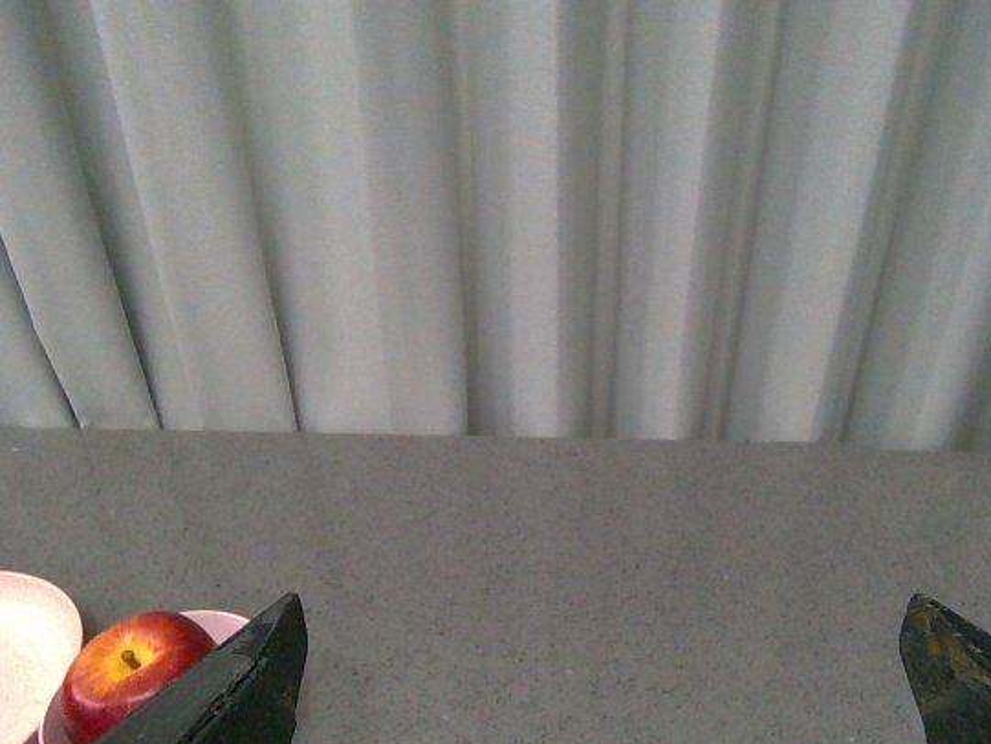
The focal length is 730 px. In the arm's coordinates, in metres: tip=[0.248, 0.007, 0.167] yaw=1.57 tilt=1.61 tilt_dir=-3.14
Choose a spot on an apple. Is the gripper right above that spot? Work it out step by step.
Apple: pixel (130, 667)
Spot straight below the gripper: below the image
Offset right in the image ≈ -0.210 m
Offset up in the image ≈ 0.184 m
Image right, in the arm's axes = (cos(yaw), sin(yaw)) = (cos(1.57), sin(1.57)) = (0.001, 1.000)
Image up, in the arm's axes = (-sin(yaw), cos(yaw)) = (-1.000, 0.001)
Move = offset right × image right + offset up × image up = -0.210 × (0.001, 1.000) + 0.184 × (-1.000, 0.001) = (-0.184, -0.210) m
Target = tip + move = (0.248, 0.007) + (-0.184, -0.210) = (0.064, -0.203) m
Distance to move = √((-0.184)² + (-0.210)²) = 0.279 m
Lined up (within 0.02 m)? 0.279 ≥ 0.02, so no
